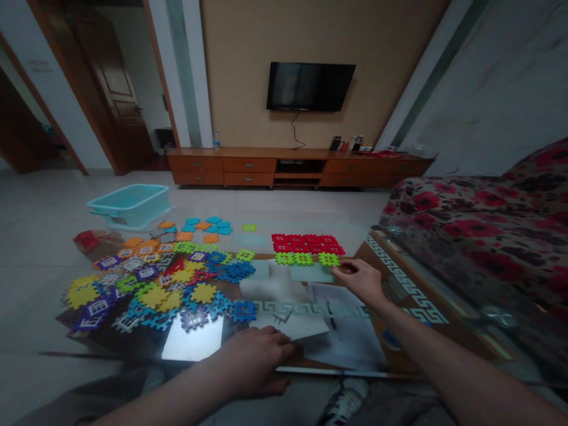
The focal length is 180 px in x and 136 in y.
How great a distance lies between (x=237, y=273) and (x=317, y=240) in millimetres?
311

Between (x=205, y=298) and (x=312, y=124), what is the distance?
221.8 centimetres

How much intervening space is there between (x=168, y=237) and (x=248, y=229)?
286mm

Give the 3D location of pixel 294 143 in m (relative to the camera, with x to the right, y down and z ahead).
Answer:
(0.104, -1.013, 2.072)

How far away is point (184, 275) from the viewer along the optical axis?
442 mm

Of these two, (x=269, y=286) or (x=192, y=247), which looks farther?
(x=269, y=286)

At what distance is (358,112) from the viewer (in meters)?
2.015

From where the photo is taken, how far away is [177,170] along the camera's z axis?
5.406 ft

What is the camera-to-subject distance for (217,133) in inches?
69.60

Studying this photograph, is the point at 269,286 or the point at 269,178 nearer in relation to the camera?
the point at 269,286

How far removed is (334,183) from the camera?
2.070 m

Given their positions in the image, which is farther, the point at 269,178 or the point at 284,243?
the point at 269,178

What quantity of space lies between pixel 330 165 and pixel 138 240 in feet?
5.861

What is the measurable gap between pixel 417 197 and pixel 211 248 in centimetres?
112.6

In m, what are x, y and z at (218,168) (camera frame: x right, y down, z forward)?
(-0.654, -0.587, 1.733)

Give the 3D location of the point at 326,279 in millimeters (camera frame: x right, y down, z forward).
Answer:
(114, 242, 542)

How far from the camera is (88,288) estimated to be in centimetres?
35.1

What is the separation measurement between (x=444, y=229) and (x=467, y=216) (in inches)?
5.42

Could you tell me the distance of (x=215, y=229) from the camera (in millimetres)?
645

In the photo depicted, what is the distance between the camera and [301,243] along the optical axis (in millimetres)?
634

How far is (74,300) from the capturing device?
32.8 cm
